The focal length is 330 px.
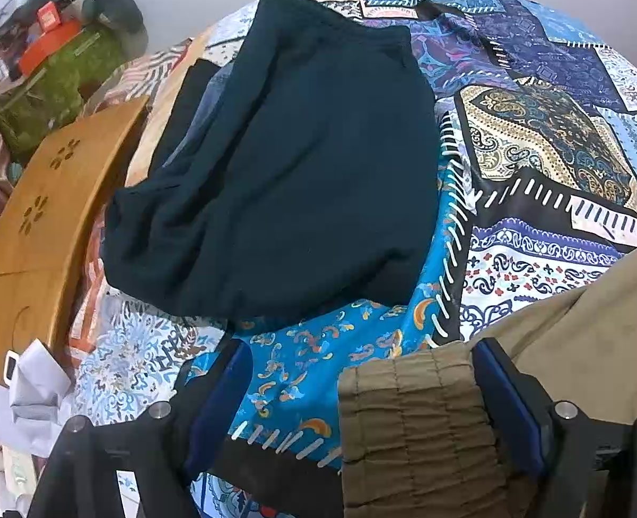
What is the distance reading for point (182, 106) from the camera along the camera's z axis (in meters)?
0.298

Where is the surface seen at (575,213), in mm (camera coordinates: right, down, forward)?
(173, -31, 169)

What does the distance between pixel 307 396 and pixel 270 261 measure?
0.094m

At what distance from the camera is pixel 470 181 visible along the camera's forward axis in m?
0.193

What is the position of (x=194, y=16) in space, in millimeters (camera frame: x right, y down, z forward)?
(-563, -1007, 1021)

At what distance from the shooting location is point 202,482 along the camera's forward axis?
0.528 ft

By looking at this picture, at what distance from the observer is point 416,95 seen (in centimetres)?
25.6

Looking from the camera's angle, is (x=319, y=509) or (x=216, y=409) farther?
(x=319, y=509)

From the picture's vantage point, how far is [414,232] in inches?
6.94

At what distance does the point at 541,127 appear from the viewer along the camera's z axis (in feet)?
0.626

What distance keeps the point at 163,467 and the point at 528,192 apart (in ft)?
0.740

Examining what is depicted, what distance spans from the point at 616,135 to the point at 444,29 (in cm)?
29.4

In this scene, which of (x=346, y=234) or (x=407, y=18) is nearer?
(x=346, y=234)

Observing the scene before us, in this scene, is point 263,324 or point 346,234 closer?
point 346,234

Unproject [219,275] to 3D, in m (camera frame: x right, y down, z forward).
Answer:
(-0.068, 0.011, 0.218)

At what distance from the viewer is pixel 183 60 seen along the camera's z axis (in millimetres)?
452

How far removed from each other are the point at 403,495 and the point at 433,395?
0.036 meters

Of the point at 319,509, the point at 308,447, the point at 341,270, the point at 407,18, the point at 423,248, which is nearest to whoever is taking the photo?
the point at 319,509

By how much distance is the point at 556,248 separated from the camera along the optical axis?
161 millimetres

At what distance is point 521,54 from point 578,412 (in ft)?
1.628

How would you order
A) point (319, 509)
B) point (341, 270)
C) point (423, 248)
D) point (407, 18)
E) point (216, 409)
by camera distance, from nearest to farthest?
1. point (216, 409)
2. point (319, 509)
3. point (423, 248)
4. point (341, 270)
5. point (407, 18)

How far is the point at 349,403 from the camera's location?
103mm

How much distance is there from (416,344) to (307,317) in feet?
0.326
